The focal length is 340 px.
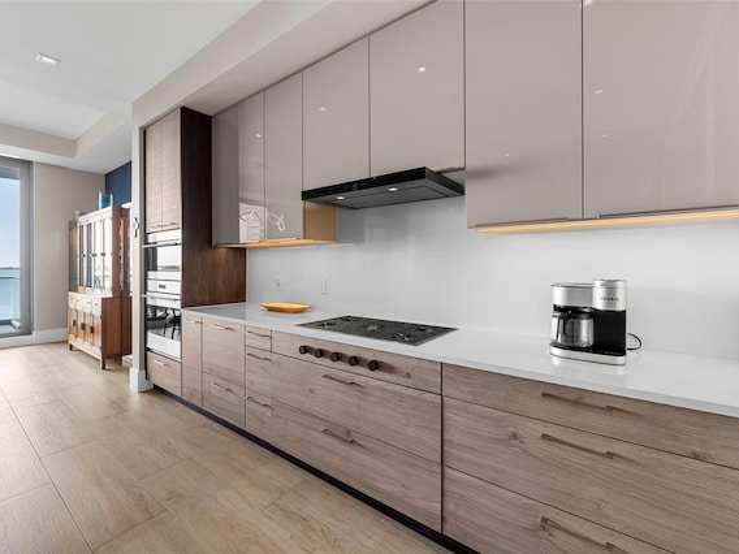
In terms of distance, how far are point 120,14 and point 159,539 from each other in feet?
9.97

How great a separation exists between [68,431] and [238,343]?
4.83 feet

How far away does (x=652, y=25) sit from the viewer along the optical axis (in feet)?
3.80

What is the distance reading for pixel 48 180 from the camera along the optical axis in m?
5.60

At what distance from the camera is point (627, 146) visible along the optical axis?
122 centimetres

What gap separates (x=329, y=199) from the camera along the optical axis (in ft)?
7.06

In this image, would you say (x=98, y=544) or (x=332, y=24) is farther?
(x=332, y=24)

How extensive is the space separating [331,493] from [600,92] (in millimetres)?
2216

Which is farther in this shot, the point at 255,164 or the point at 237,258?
the point at 237,258

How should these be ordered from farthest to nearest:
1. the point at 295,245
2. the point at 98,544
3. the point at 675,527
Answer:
the point at 295,245 > the point at 98,544 > the point at 675,527

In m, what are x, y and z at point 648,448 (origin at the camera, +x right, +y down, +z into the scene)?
(0.84, 0.51, 0.99)

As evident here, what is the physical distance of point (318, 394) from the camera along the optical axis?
6.22 feet

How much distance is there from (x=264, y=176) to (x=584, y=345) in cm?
232

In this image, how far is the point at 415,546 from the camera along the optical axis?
4.88ft

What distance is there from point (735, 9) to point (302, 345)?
7.13 ft

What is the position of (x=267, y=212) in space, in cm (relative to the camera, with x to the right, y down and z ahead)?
(-75, -48, 258)

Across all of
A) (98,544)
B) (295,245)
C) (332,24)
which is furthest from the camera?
(295,245)

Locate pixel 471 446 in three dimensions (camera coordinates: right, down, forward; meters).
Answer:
(0.41, 0.67, 1.34)

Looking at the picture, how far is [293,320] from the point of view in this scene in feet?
7.66

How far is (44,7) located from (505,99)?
9.53 ft

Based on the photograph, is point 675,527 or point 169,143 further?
point 169,143

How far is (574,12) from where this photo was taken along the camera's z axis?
1.31 meters

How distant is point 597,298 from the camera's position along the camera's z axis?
1.26 meters
